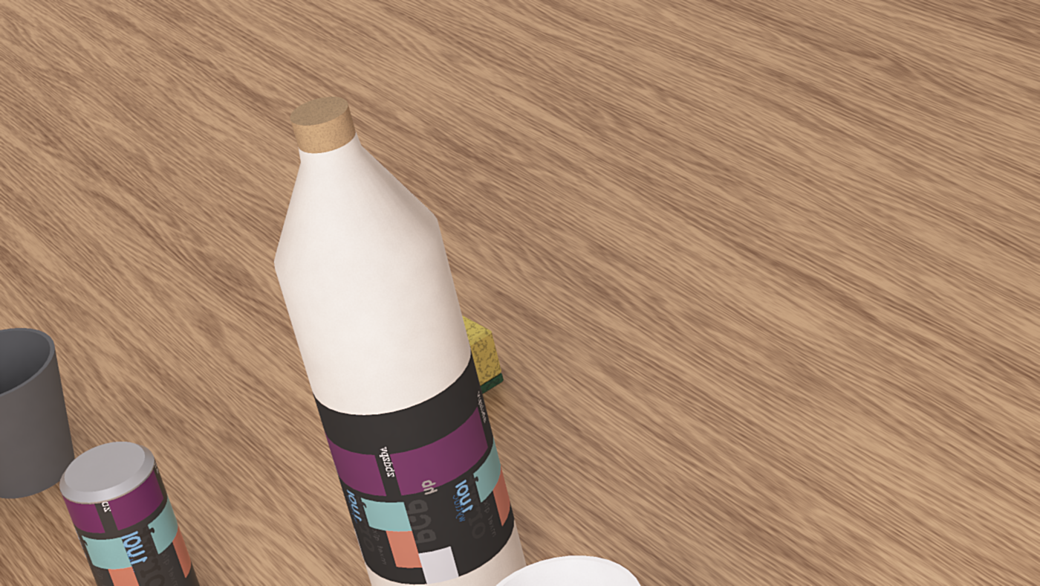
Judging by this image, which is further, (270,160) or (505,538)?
(270,160)

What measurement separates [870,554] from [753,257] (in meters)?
0.34

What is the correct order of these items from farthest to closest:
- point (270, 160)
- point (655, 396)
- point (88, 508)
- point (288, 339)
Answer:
point (270, 160) → point (288, 339) → point (655, 396) → point (88, 508)

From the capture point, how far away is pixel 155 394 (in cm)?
151.9

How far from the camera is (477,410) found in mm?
1192

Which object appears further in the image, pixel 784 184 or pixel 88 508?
pixel 784 184

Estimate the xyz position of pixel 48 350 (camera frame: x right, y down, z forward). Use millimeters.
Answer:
(-307, 37, 1445)

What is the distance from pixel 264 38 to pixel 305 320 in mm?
902

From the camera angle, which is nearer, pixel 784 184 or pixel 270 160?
pixel 784 184

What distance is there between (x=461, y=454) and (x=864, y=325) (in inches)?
13.63

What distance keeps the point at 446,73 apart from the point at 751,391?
1.893 feet

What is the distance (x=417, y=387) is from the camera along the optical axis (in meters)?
1.15

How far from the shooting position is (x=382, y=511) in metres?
1.19

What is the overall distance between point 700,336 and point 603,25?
506 mm

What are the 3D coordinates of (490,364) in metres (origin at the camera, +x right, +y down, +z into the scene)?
(-0.019, 0.046, 1.432)

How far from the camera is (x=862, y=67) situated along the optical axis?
171.6 cm

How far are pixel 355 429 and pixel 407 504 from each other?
0.05 m

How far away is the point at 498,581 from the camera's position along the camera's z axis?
4.039 ft

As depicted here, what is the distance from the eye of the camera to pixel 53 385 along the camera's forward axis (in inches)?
56.08

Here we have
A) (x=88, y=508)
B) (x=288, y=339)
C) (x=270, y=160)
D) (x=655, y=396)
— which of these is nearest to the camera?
(x=88, y=508)

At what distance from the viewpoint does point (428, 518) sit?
3.912 ft

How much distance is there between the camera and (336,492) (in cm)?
137.7

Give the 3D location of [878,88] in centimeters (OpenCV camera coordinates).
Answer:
(27.1, -15.5, 168.2)
